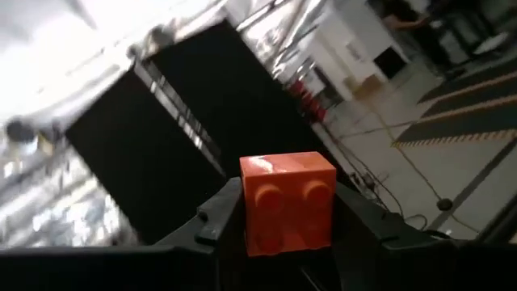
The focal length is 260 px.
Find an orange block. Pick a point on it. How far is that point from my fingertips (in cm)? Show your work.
Where the fingertips would meet: at (284, 193), depth ≈ 11.0 cm
Orange block: at (289, 179), depth ≈ 9.1 cm
Ahead = object depth - fingertip depth = 9.1 - 11.0 = -1.9 cm
Right of the fingertips ≈ 0.0 cm
Down from the fingertips ≈ -0.8 cm
Distance = √(ahead² + right² + down²) = √((-1.9)² + 0.0² + (-0.8)²) = 2.1 cm
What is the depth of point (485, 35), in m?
3.183
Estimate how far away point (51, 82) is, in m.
2.811
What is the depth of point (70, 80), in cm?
294.8
